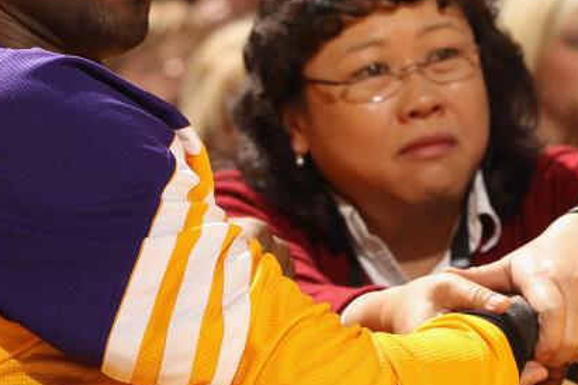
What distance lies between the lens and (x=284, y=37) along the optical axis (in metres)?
6.14

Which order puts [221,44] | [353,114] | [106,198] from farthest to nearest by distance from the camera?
[221,44] > [353,114] > [106,198]

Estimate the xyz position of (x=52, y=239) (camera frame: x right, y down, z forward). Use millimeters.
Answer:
(-272, 54, 3945)

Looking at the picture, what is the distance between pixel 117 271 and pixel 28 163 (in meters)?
0.16

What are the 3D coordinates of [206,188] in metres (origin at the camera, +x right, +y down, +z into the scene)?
(-0.10, 0.00, 4.21)

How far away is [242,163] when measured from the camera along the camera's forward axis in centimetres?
630

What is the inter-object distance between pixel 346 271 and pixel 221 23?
4.95 metres

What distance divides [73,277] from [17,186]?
0.12 metres

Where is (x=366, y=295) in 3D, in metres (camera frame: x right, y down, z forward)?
(0.11, 0.15, 4.98)

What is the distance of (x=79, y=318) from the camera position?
3.94 meters

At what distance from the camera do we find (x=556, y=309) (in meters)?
4.62

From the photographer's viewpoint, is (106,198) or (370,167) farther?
(370,167)

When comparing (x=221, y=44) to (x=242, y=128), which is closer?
(x=242, y=128)

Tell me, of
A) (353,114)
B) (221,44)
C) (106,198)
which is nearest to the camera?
(106,198)

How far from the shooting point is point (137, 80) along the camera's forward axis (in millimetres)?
10063

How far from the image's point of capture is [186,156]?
4304 millimetres

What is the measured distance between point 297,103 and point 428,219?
34cm

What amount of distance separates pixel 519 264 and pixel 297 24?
1.37 m

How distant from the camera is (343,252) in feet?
19.9

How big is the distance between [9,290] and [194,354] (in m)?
0.23

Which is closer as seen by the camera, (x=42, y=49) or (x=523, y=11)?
(x=42, y=49)

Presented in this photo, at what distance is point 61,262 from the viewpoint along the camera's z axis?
3959mm

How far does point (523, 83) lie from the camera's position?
21.1 feet
